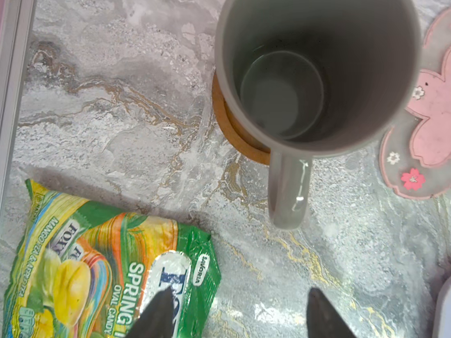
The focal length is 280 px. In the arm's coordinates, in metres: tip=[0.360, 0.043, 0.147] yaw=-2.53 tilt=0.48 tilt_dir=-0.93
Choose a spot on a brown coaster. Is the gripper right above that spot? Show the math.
Brown coaster: pixel (244, 142)
Spot straight below the gripper: (242, 212)
Offset right in the picture ~ 0.001 m
Offset up in the picture ~ 0.054 m
Picture right, in the arm's axes = (cos(yaw), sin(yaw)) = (cos(-2.53), sin(-2.53)) = (-0.819, -0.574)
Picture up, in the arm's axes = (-sin(yaw), cos(yaw)) = (0.574, -0.819)
Move = offset right * picture right + offset up * picture up = 0.001 * (-0.819, -0.574) + 0.054 * (0.574, -0.819) = (0.030, -0.045) m
Goal = tip + move = (0.360, 0.043) + (0.030, -0.045) = (0.390, -0.002) m
Length of the move = sqrt(0.030**2 + (-0.045)**2) = 0.054 m
Lined up (within 0.02 m)? 0.054 >= 0.02, so no
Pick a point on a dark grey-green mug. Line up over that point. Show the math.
Dark grey-green mug: pixel (293, 53)
Spot straight below the gripper: (242, 212)
Offset right in the picture ~ 0.040 m
Offset up in the picture ~ 0.120 m
Picture right, in the arm's axes = (cos(yaw), sin(yaw)) = (cos(-2.53), sin(-2.53)) = (-0.819, -0.574)
Picture up, in the arm's axes = (-sin(yaw), cos(yaw)) = (0.574, -0.819)
Move = offset right * picture right + offset up * picture up = 0.040 * (-0.819, -0.574) + 0.120 * (0.574, -0.819) = (0.036, -0.121) m
Goal = tip + move = (0.360, 0.043) + (0.036, -0.121) = (0.396, -0.078) m
Length of the move = sqrt(0.036**2 + (-0.121)**2) = 0.126 m
Lined up before the move (within 0.02 m)? 0.126 >= 0.02, so no
